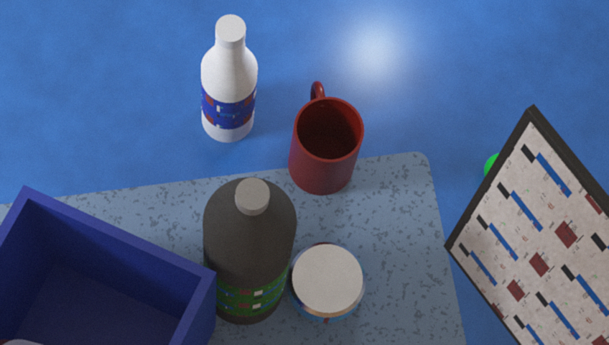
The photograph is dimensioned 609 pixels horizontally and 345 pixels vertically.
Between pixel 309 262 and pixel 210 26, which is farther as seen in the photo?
pixel 210 26

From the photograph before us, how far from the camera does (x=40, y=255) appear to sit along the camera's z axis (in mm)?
1291

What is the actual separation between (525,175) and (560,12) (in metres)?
0.546

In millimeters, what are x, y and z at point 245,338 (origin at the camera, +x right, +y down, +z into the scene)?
(-65, 180, 1352)

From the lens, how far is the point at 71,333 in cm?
133.7

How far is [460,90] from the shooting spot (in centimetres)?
147.4

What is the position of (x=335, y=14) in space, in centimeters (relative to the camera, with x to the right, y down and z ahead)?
(3.7, -19.0, 149.6)

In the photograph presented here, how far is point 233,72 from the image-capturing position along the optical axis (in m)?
1.276

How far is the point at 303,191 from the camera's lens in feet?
4.642

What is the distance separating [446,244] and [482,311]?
13.0 cm

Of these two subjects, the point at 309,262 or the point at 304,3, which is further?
the point at 304,3

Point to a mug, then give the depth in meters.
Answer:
(327, 140), 1.434 meters

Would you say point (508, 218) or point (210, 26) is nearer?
point (508, 218)

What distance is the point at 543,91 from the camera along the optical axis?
1481 millimetres

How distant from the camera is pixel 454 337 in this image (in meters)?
1.368

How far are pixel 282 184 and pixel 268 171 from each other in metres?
0.022

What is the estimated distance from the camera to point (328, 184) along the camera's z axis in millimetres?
1380

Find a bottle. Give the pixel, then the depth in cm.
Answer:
[248, 247], 112.2 cm

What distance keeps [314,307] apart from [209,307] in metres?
0.157
